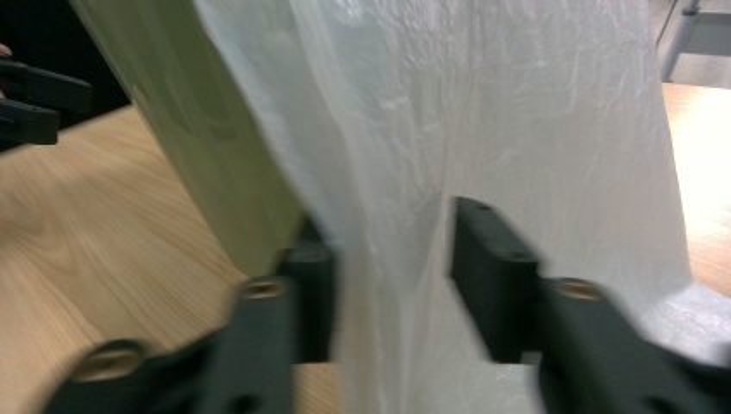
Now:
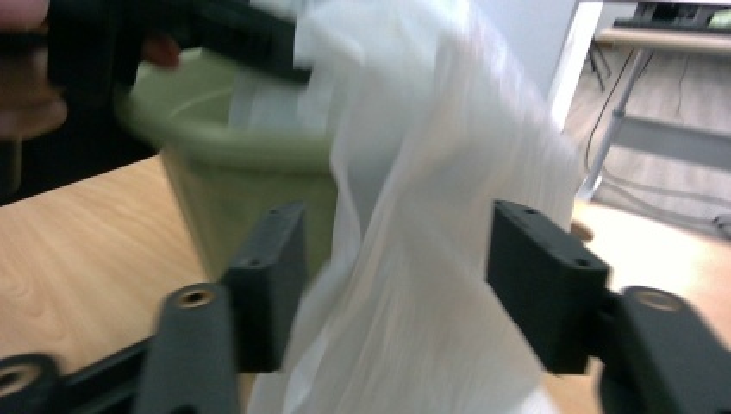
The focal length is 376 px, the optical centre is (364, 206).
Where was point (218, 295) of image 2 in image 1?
on the gripper
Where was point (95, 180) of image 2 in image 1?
[104, 120]
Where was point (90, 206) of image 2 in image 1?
[97, 141]
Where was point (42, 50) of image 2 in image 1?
out of view
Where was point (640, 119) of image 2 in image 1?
[721, 14]
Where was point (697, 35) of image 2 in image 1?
out of view
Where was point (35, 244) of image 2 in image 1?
[44, 176]
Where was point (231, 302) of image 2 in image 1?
on the gripper
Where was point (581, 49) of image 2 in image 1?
out of view
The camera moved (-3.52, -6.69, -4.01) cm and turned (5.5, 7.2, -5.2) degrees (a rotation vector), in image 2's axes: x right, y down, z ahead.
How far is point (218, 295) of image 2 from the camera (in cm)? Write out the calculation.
Match in image 1: it moves with the camera, so can't triangulate
Depth by eye ≈ 6.7 cm
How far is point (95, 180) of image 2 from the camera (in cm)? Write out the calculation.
Match in image 1: (104, 120)
Lens distortion: small
Without the rotation = (104, 120) rotated by (-5.5, -7.2, 5.2) degrees = (42, 123)
Shift in y = 123 - 180 = -57 px
Pixels from centre = 123 - 206 = -83 px
Depth = (focal length × move down - pixels from centre × move ahead) / shift = (376 × (-6.69) - (-83) × (-4.01)) / (-57) = (-2515.44 - 332.83) / (-57) = -2848.27 / (-57) = 50.0 cm
